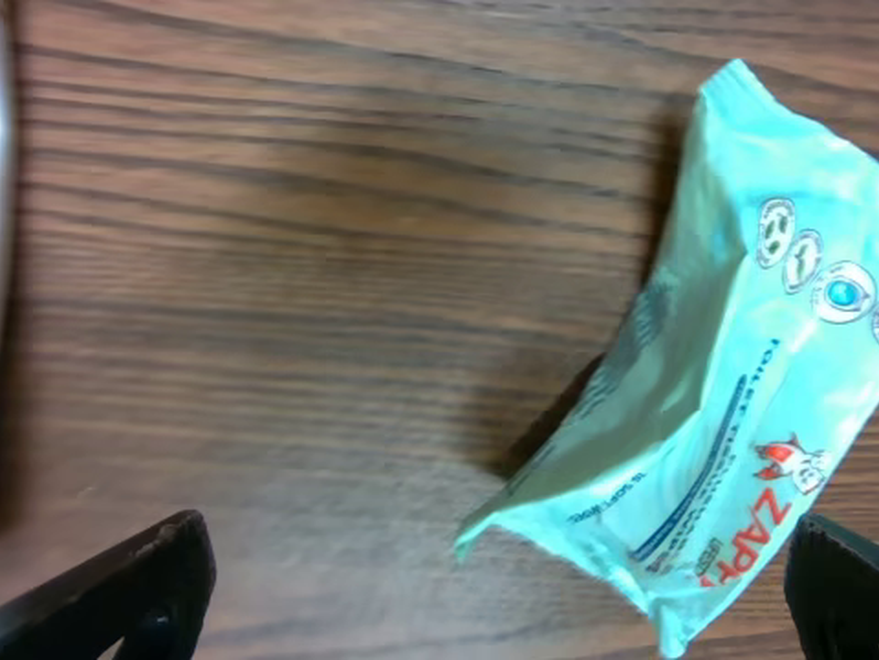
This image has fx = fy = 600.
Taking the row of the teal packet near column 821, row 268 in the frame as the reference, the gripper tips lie below it.
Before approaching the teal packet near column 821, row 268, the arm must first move 66 millimetres to the right and 32 millimetres up.
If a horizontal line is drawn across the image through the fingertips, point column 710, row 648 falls below it.
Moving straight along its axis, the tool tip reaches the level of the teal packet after 44 millimetres.
